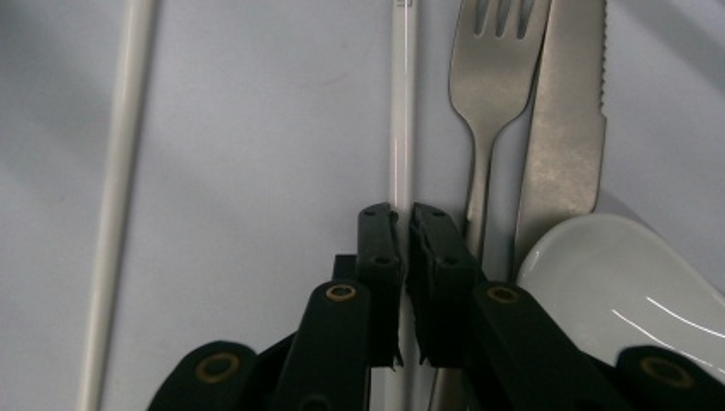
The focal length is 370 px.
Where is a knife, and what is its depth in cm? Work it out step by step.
Pixel: (563, 168)
Edge pixels: (530, 136), (601, 146)
Apparent size = sqrt((601 - 530)**2 + (146 - 136)**2) = 72 px
Actual size ~ 2.0 cm
Depth = focal length * actual size / apparent size = 370 * 2.0 / 72 = 10.3 cm
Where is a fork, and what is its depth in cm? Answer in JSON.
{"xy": [496, 50], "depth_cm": 10.3}
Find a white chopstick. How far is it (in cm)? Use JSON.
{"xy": [137, 31], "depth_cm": 11.7}
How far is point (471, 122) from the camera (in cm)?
10.5
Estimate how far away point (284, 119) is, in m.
0.11
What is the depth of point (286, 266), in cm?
11.4
